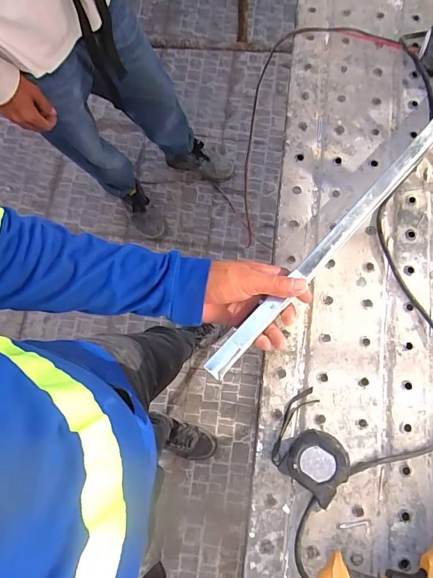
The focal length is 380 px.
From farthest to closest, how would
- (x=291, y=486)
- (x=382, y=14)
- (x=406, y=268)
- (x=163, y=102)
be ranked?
(x=163, y=102), (x=382, y=14), (x=406, y=268), (x=291, y=486)

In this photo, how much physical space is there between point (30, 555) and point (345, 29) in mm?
724

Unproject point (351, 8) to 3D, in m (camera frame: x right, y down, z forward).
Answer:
(0.213, -0.429, 0.616)

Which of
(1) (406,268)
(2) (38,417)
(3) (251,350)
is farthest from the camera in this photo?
(3) (251,350)

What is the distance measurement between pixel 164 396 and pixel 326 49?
111.6 cm

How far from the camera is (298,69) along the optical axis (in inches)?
23.36

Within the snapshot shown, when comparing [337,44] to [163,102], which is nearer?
[337,44]

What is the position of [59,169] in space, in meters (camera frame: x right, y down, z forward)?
(-0.634, -0.473, 1.679)

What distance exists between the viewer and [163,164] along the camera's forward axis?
5.414 feet

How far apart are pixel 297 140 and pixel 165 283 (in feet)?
1.036

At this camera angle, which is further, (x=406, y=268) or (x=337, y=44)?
(x=337, y=44)

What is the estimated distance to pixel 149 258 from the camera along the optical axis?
387 mm

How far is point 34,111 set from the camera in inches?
30.32

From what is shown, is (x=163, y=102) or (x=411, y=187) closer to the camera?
(x=411, y=187)

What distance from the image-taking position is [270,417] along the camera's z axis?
1.496 ft

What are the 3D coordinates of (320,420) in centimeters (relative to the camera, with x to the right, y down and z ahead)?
(12.9, 16.4, 44.8)

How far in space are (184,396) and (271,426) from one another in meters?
0.947

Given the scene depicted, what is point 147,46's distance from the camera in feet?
3.344

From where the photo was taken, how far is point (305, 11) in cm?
62.4

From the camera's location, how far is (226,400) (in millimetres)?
1333

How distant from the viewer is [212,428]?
4.296 feet

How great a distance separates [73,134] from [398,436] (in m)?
0.915

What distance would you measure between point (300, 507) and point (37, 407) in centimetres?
32.7
